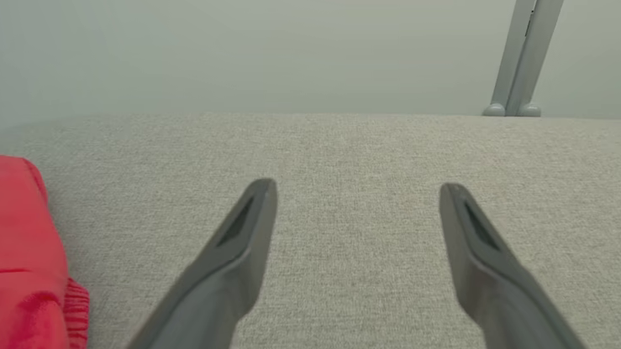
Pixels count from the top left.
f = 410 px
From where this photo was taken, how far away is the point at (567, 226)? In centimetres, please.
23.8 centimetres
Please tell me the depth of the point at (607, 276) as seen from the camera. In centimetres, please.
20.5 centimetres
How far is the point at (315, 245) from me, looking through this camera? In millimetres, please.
232 millimetres
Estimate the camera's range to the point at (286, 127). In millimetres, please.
357 millimetres
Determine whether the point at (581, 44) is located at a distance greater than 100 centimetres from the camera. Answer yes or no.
No
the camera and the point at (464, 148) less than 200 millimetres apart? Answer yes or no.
No
